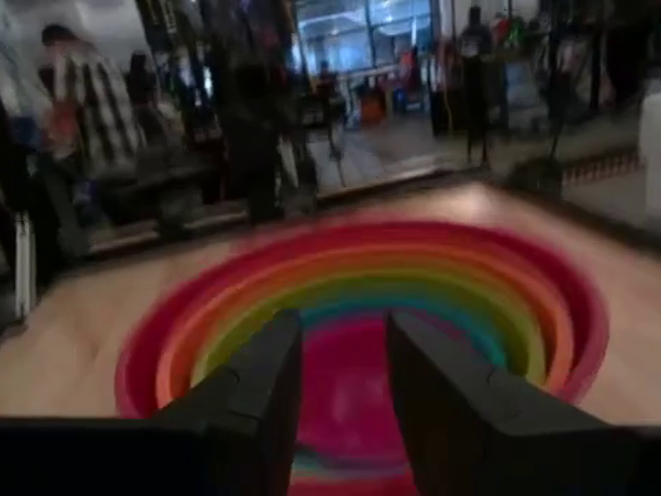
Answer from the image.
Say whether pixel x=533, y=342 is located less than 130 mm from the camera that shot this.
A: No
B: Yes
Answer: A
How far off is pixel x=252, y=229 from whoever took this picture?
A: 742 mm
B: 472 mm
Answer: A
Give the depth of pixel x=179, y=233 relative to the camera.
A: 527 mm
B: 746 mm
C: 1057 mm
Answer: B
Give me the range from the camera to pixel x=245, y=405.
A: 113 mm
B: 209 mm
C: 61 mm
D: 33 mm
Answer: C
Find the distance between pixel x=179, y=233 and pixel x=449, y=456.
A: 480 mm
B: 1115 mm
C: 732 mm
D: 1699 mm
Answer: C
